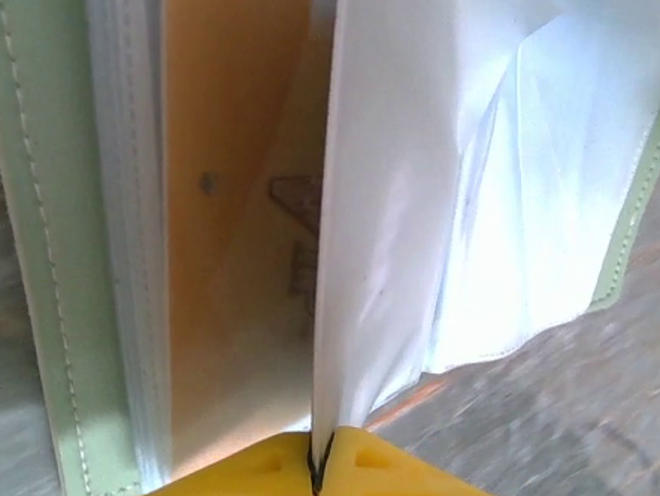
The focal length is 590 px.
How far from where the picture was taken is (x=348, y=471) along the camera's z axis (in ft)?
0.25

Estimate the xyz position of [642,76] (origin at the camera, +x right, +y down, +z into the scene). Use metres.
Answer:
(0.081, -0.044, 0.153)

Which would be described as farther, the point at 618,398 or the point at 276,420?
the point at 618,398

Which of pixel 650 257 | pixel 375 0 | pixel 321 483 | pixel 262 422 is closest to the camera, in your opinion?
pixel 321 483

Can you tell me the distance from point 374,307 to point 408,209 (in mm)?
21

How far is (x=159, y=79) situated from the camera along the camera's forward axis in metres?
0.08

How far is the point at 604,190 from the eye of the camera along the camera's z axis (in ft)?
0.55

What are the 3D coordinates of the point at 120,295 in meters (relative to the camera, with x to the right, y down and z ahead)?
(-0.033, 0.007, 0.092)

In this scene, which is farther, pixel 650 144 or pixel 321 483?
pixel 650 144

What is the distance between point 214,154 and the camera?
0.09 metres

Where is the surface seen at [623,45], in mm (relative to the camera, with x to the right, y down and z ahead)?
(70, -49, 143)

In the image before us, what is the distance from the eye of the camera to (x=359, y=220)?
0.349 ft

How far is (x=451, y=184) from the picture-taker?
0.12 metres

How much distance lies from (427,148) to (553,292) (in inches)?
3.21

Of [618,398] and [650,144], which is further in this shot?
[618,398]

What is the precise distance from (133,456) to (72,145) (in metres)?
0.06

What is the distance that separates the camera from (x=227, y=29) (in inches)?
3.28

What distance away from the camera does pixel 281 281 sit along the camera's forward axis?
0.11 metres

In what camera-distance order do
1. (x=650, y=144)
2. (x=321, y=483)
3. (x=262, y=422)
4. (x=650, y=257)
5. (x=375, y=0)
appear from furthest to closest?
(x=650, y=257)
(x=650, y=144)
(x=262, y=422)
(x=375, y=0)
(x=321, y=483)

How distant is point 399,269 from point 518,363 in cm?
8.0

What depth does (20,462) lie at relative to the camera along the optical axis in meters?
0.10

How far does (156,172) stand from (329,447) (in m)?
0.05

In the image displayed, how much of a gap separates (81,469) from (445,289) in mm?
86
